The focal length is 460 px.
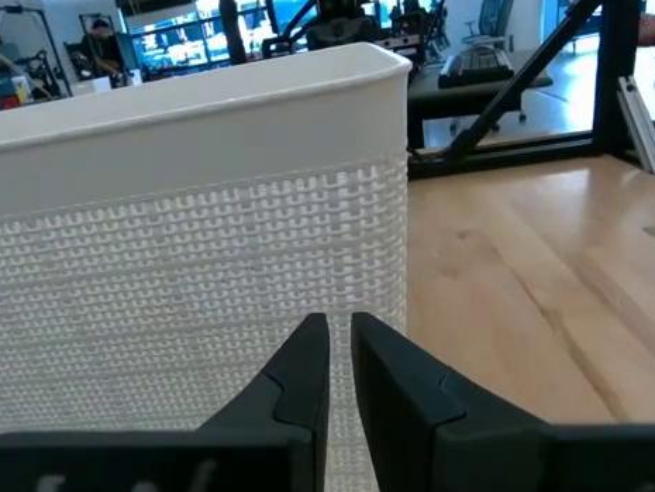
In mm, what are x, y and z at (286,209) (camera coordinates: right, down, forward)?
(-12, -11, 134)

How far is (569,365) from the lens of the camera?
31.7 cm

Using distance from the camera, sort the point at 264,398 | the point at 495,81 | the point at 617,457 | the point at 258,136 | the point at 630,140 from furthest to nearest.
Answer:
the point at 495,81 → the point at 630,140 → the point at 258,136 → the point at 264,398 → the point at 617,457

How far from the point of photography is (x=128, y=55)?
3.857m

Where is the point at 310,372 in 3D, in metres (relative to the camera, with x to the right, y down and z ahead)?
(-0.003, 0.021, 0.074)

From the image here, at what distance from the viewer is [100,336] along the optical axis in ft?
0.516

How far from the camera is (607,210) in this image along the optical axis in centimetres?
51.7

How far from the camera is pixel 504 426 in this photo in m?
0.058

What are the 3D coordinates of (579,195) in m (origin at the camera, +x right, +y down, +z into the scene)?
(0.297, -0.060, 0.562)

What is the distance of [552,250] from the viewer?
0.459 meters

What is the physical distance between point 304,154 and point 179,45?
435.5 centimetres

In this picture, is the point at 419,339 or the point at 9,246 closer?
the point at 9,246

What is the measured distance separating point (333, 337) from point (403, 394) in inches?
3.50

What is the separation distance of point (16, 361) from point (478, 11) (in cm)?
382.1

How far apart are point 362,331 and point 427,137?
913 millimetres

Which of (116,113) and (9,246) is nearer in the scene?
(9,246)

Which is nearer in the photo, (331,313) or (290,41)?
(331,313)

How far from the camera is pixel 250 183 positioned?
0.425 ft

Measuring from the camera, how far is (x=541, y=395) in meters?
0.297

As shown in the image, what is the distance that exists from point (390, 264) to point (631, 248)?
1.279 feet

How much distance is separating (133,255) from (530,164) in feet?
2.170

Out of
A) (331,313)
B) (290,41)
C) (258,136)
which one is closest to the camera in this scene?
(258,136)

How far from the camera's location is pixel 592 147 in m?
0.680
